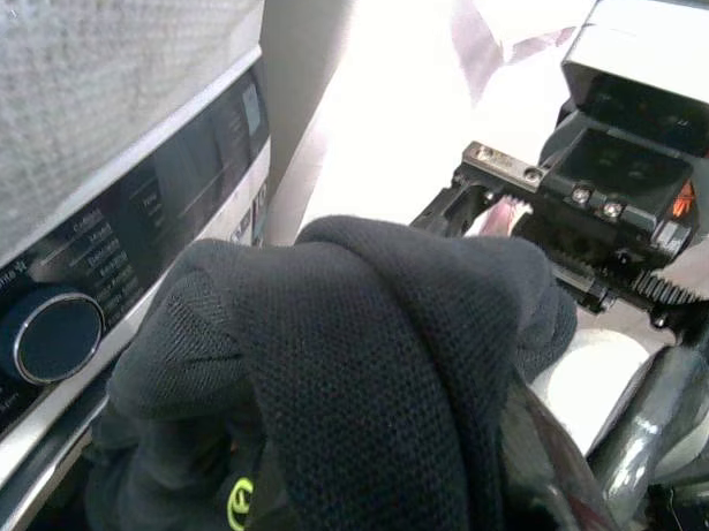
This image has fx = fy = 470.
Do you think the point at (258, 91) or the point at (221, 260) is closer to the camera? The point at (221, 260).
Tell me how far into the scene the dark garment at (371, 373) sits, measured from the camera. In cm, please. 5.8 centimeters.
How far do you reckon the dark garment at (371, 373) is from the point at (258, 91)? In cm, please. 37.4 centimeters.
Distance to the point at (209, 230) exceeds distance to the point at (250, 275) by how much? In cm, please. 31.4 centimeters.
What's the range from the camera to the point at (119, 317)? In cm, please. 29.5 centimeters.
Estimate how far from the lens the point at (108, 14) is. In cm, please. 17.9 centimeters.
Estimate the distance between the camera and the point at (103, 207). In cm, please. 24.8 centimeters.
